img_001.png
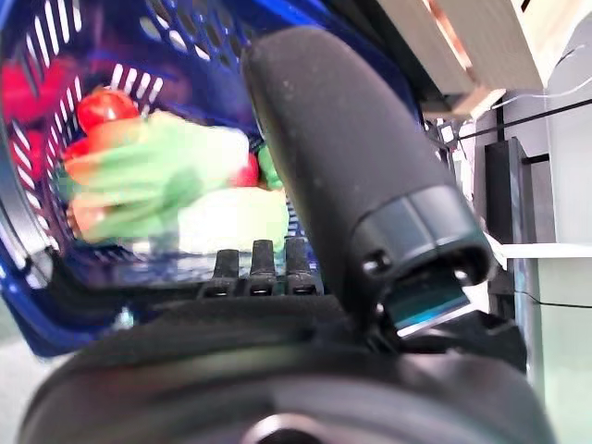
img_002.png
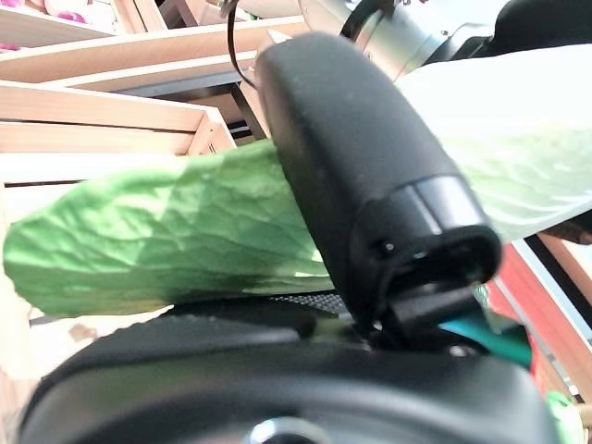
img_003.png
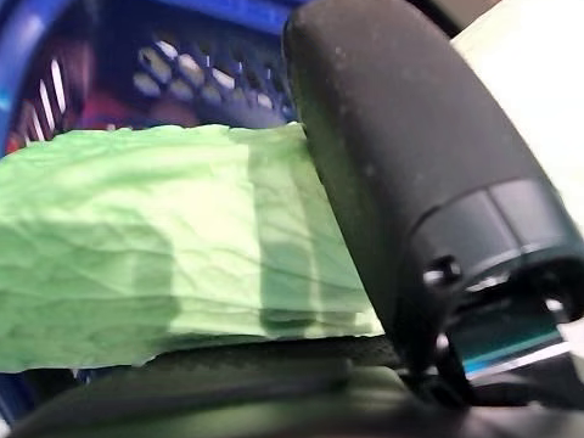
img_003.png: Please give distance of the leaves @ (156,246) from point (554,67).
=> 103 millimetres
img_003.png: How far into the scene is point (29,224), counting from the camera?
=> 83 millimetres
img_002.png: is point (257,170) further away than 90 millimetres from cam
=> no
